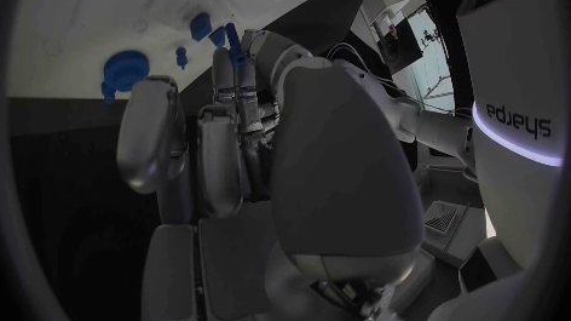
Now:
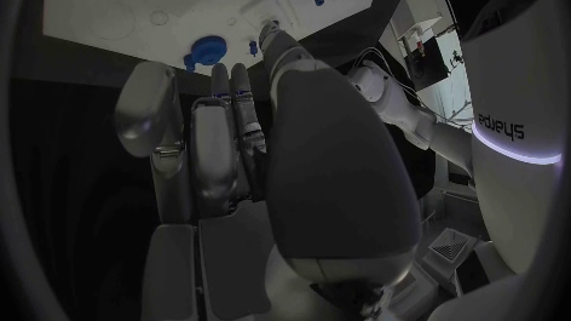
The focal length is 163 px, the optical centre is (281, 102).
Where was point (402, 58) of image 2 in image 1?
[375, 44]
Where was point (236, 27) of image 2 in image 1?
[151, 33]
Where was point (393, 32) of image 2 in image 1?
[364, 18]
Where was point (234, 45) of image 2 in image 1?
[158, 58]
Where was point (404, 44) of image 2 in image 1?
[376, 29]
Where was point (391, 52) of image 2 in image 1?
[363, 39]
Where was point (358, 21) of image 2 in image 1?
[325, 2]
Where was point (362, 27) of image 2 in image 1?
[330, 10]
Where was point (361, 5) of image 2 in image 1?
out of view
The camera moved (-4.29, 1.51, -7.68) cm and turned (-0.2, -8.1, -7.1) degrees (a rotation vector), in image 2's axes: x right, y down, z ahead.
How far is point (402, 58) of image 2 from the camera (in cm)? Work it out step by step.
Match in image 1: (375, 44)
Lens distortion: too large to triangulate
Depth ≈ 137.5 cm
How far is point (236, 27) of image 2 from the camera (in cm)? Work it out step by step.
Match in image 1: (151, 33)
Lens distortion: too large to triangulate
Depth ≈ 23.0 cm
